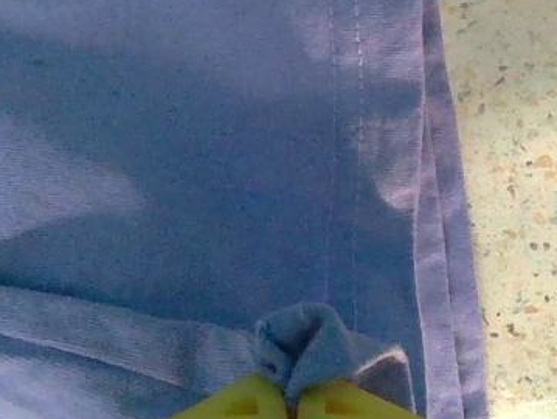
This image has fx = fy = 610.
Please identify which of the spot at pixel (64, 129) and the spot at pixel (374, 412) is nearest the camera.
spot at pixel (374, 412)
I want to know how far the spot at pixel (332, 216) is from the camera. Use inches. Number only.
6.5
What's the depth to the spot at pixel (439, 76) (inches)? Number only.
6.1
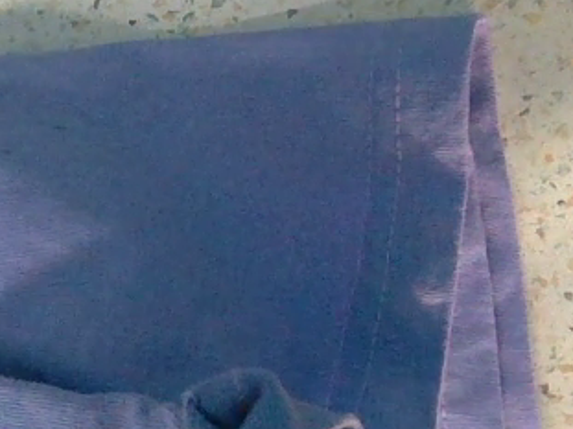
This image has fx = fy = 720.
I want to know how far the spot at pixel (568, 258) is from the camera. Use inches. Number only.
6.8
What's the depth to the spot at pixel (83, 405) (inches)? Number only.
7.2
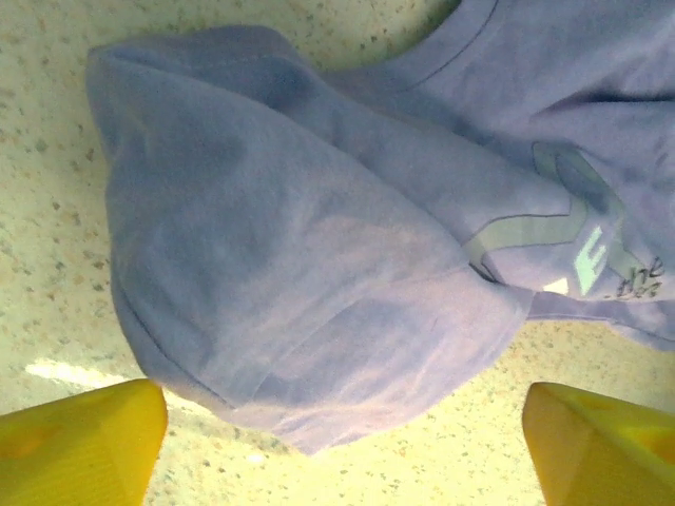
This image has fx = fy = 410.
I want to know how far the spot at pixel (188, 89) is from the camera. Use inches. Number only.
4.2
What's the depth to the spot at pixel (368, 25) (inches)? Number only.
6.9
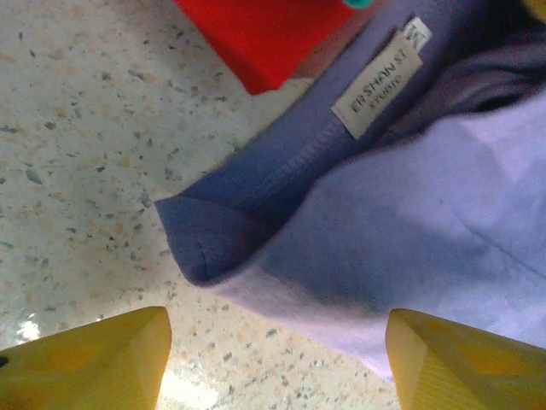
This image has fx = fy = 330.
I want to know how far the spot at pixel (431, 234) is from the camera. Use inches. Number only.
4.8
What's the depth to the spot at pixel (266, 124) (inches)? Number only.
4.3
